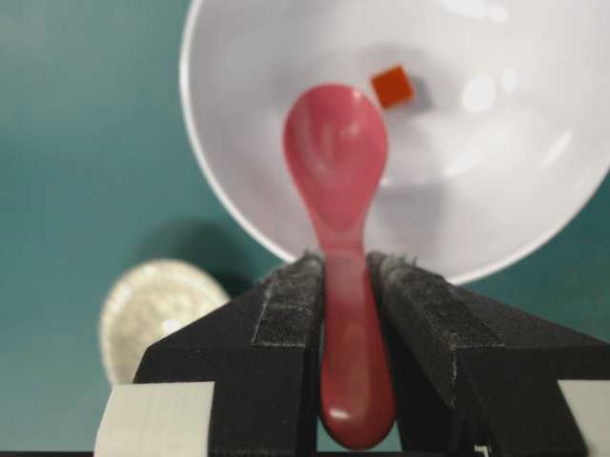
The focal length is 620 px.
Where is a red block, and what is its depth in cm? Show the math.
Location: (391, 85)
Endpoints: (386, 70), (399, 104)
Apparent size = sqrt((399 - 386)^2 + (104 - 70)^2) = 36 px
True size: about 1.5 cm
Depth = focal length * true size / apparent size = 620 * 1.5 / 36 = 25.8 cm
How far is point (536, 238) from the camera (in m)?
0.209
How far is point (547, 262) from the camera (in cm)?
27.5
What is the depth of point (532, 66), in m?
0.244
